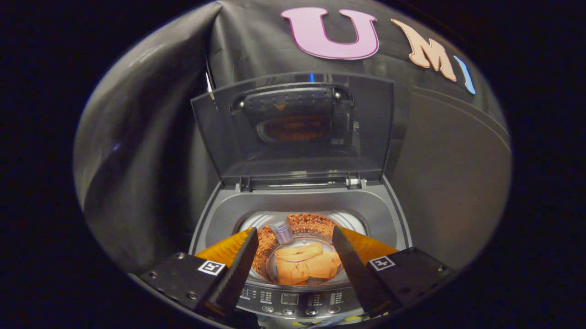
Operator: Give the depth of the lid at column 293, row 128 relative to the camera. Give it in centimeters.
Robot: 23.0 centimeters.
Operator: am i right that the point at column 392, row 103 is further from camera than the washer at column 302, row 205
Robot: no
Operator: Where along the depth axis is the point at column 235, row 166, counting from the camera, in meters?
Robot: The camera is 0.290 meters from the point at column 235, row 166.
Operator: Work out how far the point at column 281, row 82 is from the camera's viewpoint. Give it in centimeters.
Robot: It's about 18.2 centimeters away.
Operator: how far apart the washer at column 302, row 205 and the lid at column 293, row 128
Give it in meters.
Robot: It comes to 0.179 meters.
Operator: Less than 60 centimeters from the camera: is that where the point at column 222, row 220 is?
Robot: yes
